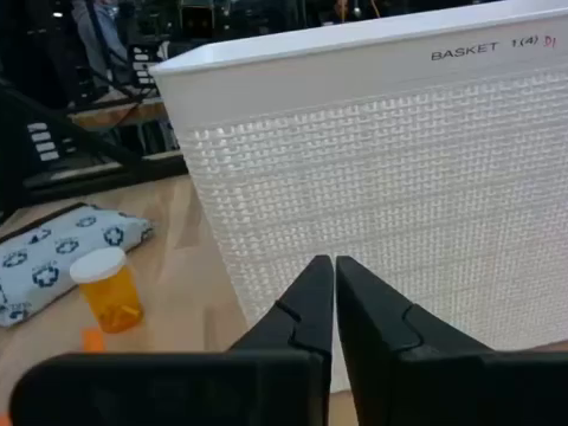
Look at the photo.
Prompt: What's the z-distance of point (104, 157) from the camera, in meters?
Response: about 0.769 meters

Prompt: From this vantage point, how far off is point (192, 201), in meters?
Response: about 0.616 meters

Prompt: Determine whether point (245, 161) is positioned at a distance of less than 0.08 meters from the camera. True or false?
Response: false

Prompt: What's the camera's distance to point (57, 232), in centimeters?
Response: about 47.2 centimeters

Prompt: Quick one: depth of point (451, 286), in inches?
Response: about 8.2 inches

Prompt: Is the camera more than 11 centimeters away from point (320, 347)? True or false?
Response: false

